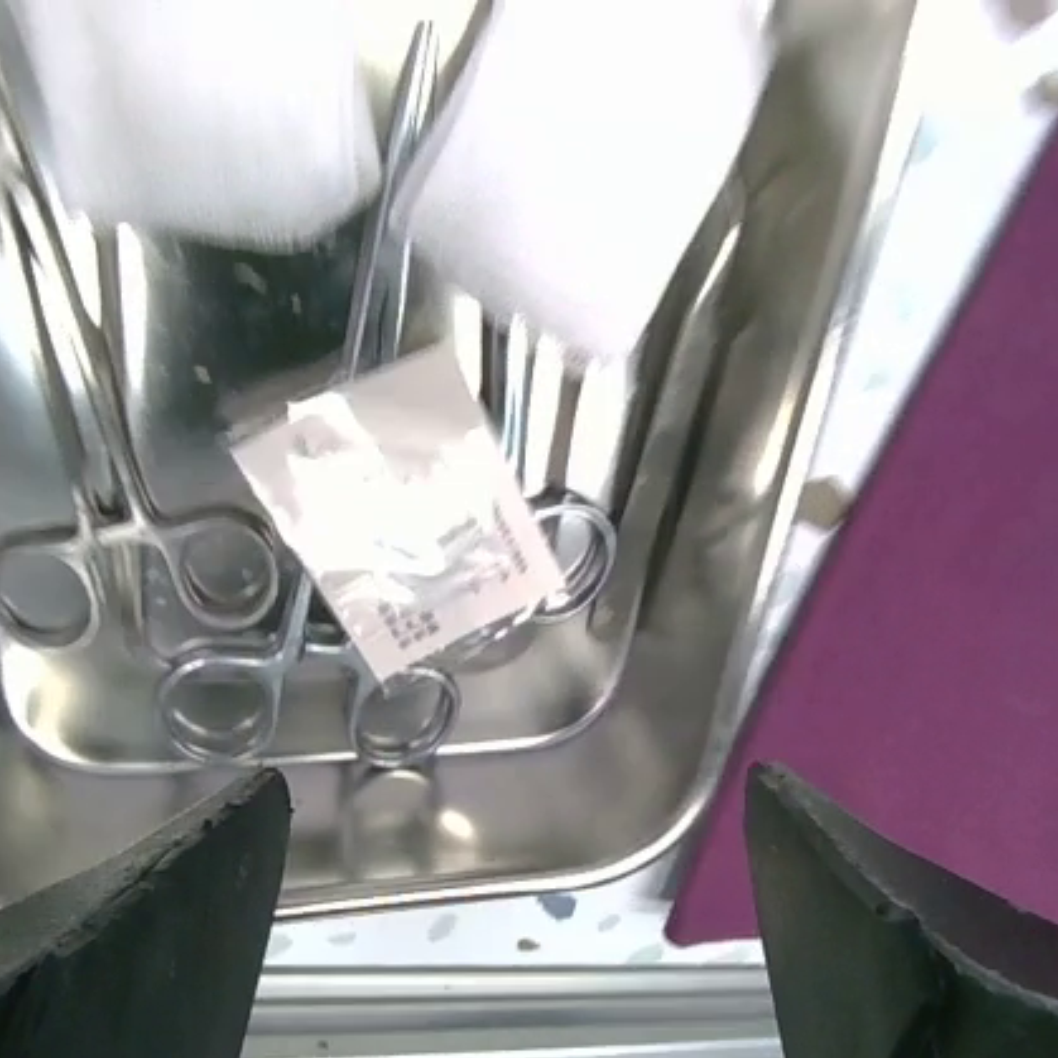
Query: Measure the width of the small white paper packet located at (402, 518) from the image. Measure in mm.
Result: 48 millimetres
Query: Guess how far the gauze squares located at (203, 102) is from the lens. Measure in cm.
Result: 16.6 centimetres
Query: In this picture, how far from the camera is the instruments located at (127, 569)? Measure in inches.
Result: 8.0 inches
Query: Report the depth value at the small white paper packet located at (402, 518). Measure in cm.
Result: 21.0 centimetres
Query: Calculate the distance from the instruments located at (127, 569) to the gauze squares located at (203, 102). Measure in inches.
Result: 3.6 inches
